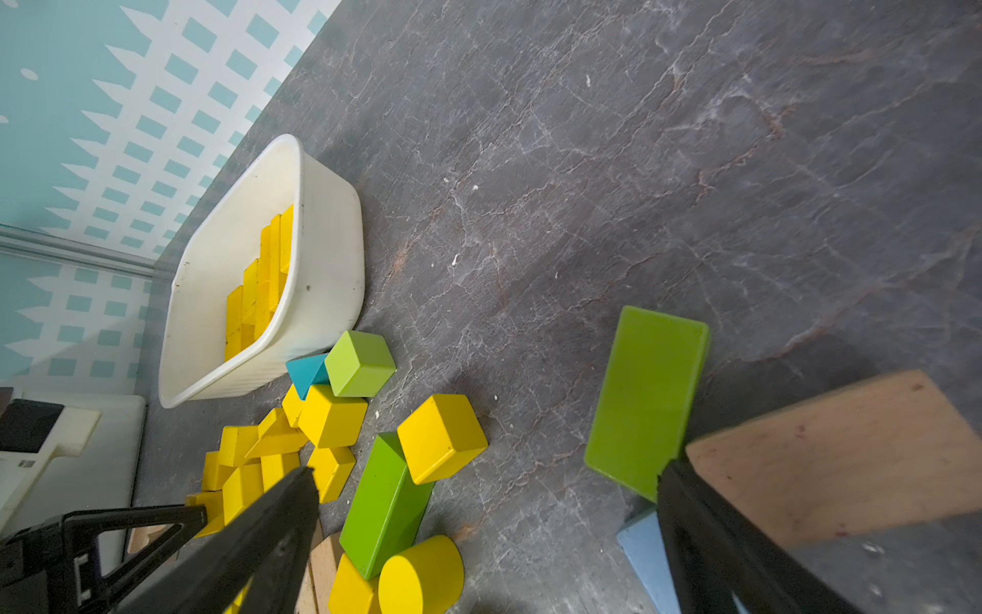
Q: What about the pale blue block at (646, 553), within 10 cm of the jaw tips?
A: Yes
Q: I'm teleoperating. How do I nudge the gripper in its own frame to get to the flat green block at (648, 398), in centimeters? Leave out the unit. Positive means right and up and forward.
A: [5.7, 0.5, 3.0]
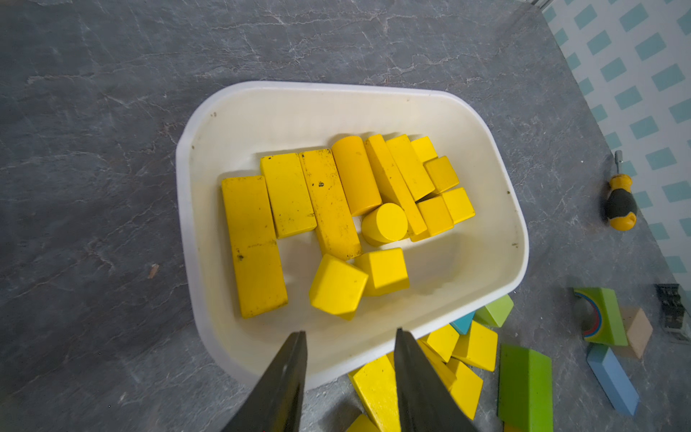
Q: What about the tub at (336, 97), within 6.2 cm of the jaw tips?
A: No
